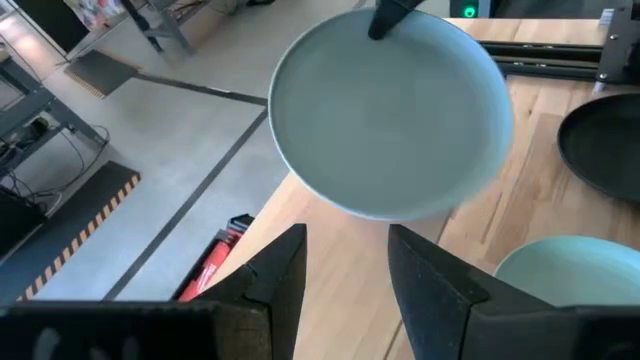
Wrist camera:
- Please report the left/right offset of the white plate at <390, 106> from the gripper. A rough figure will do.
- right 5 centimeters
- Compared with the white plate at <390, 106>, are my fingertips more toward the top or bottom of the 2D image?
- bottom
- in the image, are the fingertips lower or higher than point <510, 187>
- lower
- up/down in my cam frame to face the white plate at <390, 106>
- up
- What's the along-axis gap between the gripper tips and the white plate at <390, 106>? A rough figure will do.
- 18 centimeters
